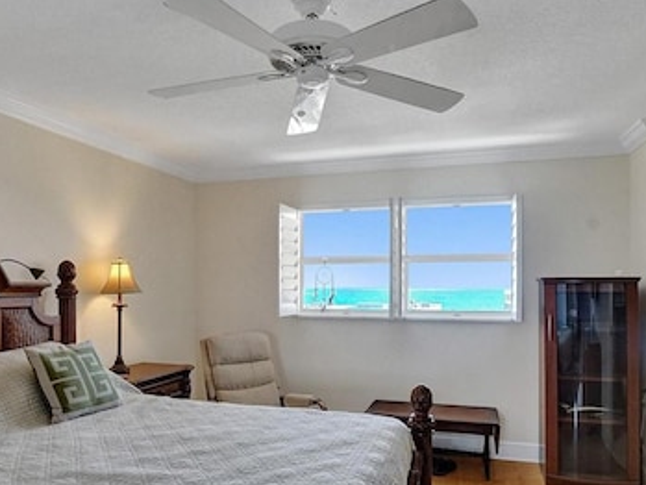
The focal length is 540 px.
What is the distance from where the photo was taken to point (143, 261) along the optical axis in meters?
4.26

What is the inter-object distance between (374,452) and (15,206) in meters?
2.50

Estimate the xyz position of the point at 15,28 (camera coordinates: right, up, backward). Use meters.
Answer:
(-1.28, 0.88, -2.27)

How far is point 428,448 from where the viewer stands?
254 centimetres

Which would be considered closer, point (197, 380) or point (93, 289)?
point (93, 289)

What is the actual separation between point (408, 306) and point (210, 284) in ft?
6.03

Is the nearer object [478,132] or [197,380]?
[478,132]

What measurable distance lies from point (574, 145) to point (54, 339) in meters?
3.85

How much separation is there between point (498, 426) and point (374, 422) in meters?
1.87

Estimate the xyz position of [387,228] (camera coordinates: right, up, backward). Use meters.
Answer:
(0.55, 0.11, -4.57)

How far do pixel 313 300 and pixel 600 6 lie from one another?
3246 millimetres

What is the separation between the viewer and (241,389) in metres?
4.12

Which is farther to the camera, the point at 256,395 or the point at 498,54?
the point at 256,395

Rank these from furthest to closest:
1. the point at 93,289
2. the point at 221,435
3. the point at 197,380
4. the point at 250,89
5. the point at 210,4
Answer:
the point at 197,380 → the point at 93,289 → the point at 250,89 → the point at 221,435 → the point at 210,4

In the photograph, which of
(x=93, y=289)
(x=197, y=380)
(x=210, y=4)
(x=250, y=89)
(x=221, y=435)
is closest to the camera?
(x=210, y=4)

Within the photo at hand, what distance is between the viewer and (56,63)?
2621 millimetres

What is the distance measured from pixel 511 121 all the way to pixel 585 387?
1.91 m

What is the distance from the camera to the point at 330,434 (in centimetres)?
218

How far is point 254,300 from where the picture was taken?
15.8 feet

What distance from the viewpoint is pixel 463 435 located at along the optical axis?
422 centimetres

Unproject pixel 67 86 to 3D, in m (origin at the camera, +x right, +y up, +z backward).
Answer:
(-1.36, 0.83, -2.90)

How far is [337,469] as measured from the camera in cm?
176

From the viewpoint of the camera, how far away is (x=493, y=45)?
2416 mm
